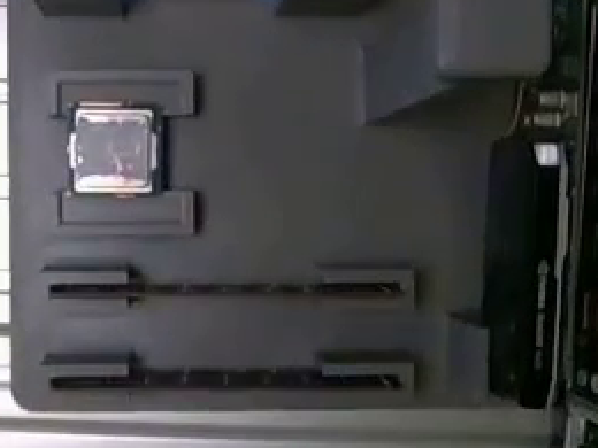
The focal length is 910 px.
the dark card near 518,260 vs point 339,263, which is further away point 339,263
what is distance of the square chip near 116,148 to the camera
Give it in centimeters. 34.9 centimeters
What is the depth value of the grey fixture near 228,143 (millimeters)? 366 millimeters
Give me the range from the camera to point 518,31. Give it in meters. 0.240 meters
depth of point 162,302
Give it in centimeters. 36.2 centimeters
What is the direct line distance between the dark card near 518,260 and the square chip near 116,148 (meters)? 0.153 meters
